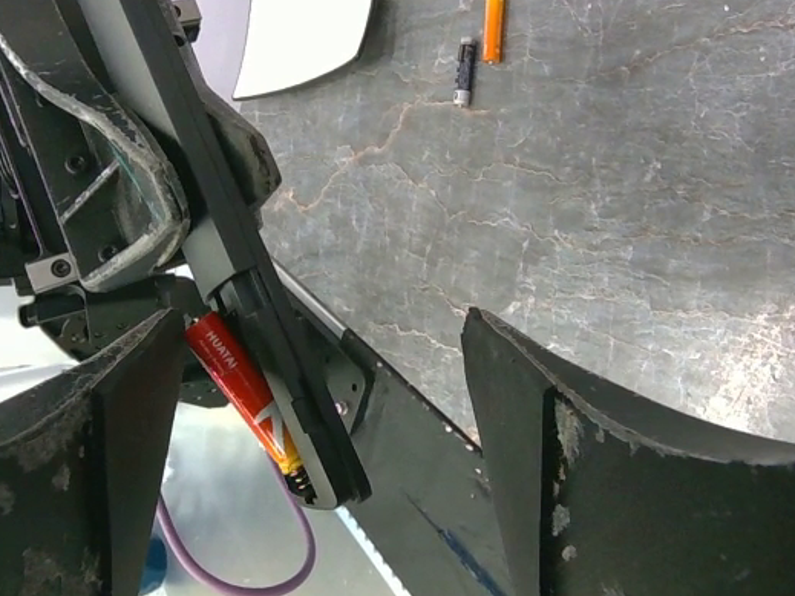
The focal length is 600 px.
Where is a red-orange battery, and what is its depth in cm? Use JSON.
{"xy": [233, 371], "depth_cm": 14.1}
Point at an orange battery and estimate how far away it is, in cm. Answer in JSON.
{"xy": [492, 43], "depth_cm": 35.3}
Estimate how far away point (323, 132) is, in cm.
50.9
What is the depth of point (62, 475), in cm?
8.0
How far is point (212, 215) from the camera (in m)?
0.131
